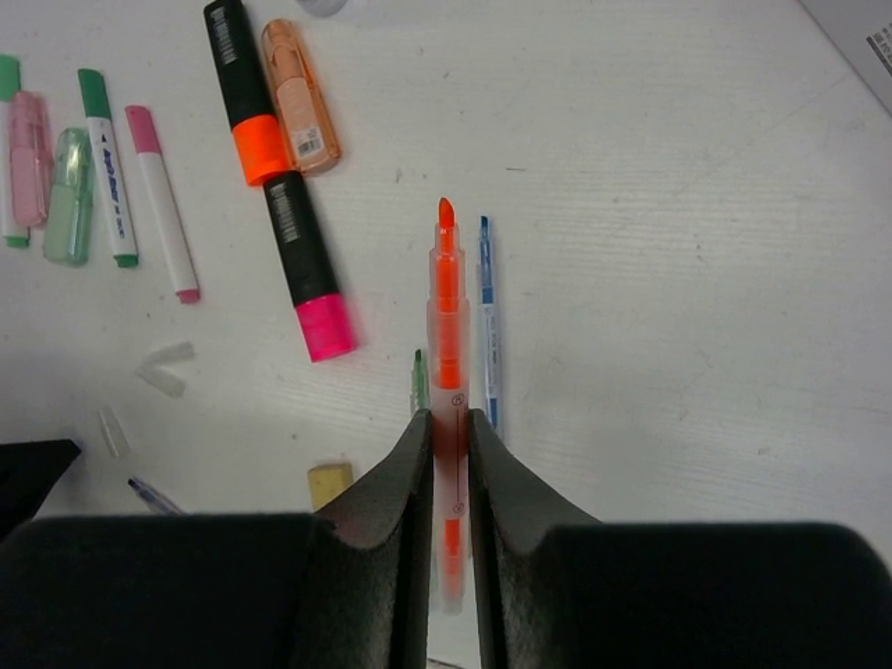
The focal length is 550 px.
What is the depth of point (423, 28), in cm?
28.5
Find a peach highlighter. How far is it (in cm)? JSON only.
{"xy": [297, 91], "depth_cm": 29.1}
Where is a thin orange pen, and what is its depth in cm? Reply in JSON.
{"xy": [446, 322], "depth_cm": 12.3}
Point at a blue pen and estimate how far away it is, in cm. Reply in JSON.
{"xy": [488, 322], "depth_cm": 28.6}
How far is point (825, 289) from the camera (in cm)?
24.6
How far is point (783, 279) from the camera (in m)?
0.25
